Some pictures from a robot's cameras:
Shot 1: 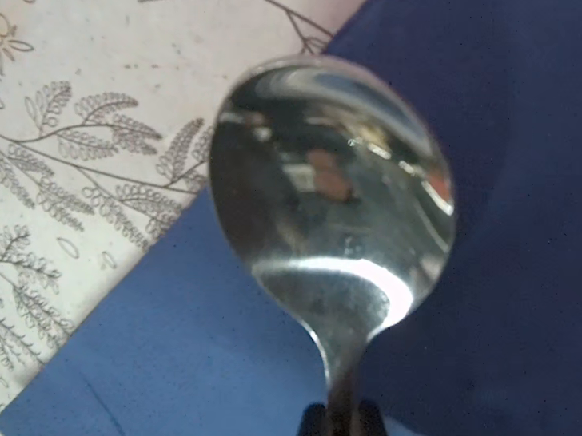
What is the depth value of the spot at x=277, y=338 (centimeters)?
11.4 centimeters
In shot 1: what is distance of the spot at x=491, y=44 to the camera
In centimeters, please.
7.2 centimeters
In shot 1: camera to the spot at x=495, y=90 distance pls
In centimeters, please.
7.4 centimeters
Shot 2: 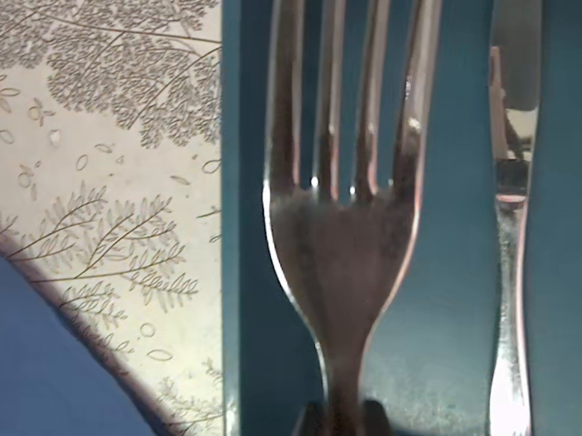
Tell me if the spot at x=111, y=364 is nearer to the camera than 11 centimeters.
no
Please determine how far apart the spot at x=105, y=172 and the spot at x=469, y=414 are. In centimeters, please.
17.4 centimeters
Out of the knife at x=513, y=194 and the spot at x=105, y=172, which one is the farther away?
the spot at x=105, y=172
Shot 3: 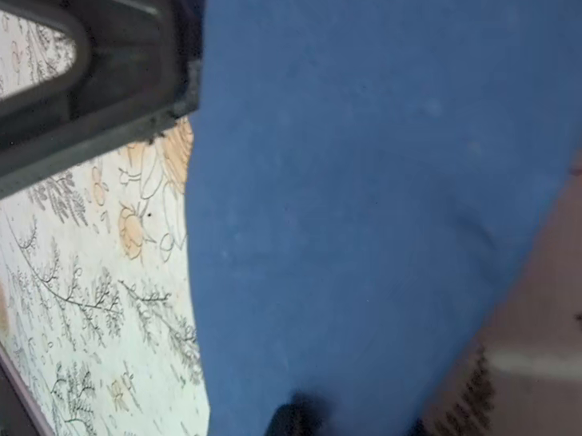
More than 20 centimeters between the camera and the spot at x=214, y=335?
no
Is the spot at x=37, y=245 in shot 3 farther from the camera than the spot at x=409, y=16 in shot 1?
yes
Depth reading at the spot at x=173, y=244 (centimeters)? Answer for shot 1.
12.0 centimeters
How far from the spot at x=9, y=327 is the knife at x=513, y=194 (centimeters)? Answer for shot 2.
22.6 centimeters
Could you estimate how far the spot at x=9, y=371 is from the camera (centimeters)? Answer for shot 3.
37.9 centimeters
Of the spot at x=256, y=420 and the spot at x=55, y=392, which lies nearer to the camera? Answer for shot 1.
the spot at x=256, y=420
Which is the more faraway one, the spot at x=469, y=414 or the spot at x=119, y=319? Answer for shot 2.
the spot at x=119, y=319
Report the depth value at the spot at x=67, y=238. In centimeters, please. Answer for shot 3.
24.1 centimeters
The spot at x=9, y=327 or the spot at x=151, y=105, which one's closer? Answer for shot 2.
the spot at x=151, y=105
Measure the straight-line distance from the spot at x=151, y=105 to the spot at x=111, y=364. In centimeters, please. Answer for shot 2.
10.9 centimeters
